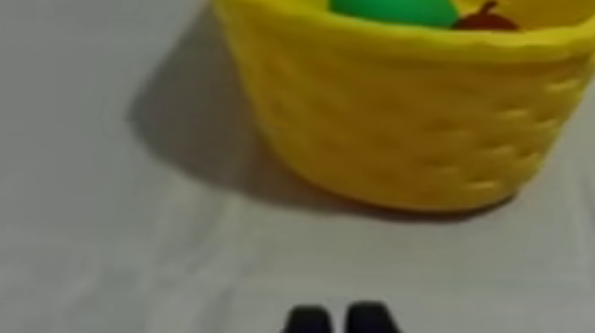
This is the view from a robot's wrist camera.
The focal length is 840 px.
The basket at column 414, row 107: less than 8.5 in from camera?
No.
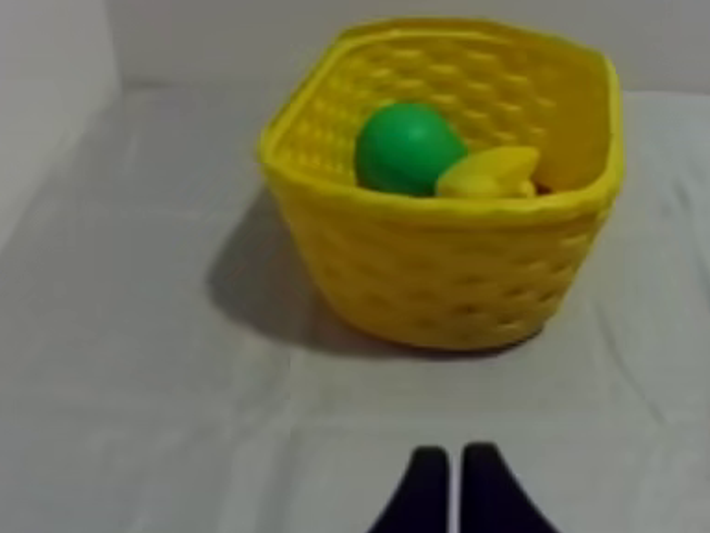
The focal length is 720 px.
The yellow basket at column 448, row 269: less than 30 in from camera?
Yes.
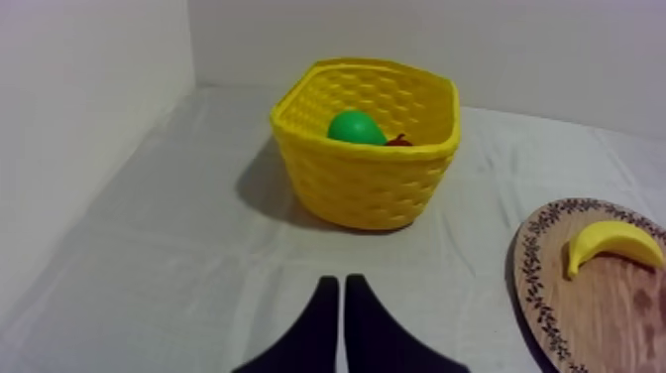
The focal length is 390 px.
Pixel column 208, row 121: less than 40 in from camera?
Yes.
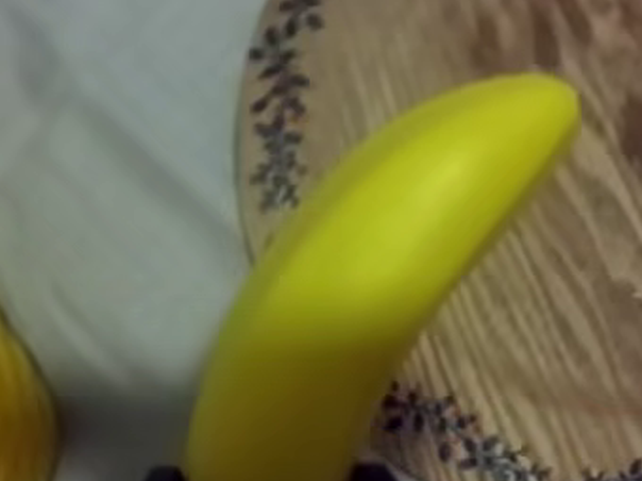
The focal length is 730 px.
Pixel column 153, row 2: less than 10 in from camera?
No.
